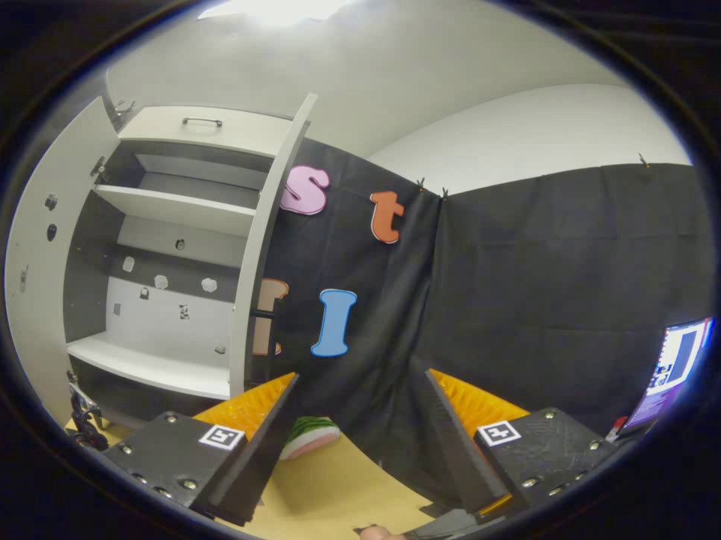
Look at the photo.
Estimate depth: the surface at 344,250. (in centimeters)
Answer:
approximately 91.5 centimeters
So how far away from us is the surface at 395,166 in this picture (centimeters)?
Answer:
approximately 180.3 centimeters
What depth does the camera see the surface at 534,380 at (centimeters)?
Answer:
approximately 57.6 centimeters
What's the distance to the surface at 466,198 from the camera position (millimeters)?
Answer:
approximately 1048 millimeters
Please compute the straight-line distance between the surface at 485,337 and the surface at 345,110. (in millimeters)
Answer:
approximately 2068 millimeters
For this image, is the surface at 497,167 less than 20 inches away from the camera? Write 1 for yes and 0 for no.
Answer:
0
